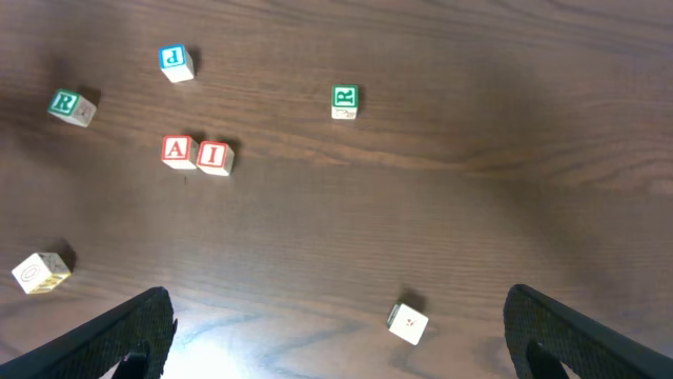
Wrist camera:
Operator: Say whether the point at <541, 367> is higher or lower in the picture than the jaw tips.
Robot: lower
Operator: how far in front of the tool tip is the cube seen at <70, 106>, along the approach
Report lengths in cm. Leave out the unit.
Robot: 32.4
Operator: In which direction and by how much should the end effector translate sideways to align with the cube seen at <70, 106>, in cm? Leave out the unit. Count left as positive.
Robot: +30.9
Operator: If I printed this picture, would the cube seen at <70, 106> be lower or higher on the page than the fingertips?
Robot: higher
